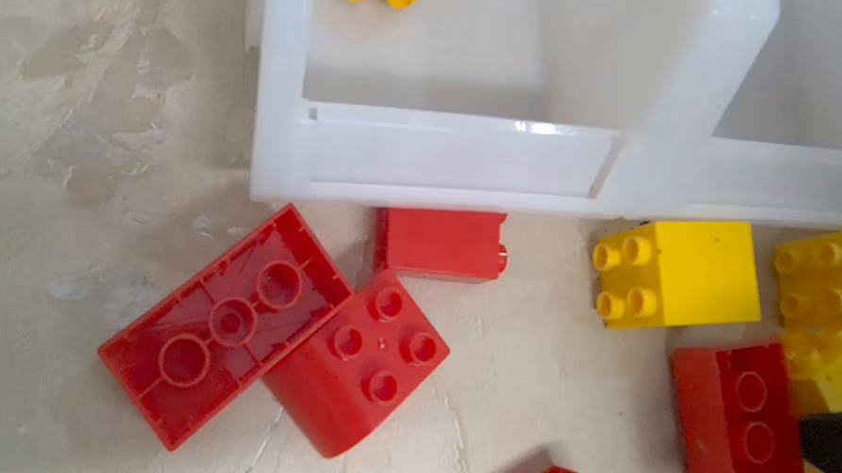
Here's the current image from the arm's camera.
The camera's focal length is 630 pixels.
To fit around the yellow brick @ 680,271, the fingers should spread 1.2 inches.
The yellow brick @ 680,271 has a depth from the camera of 7.9 inches.
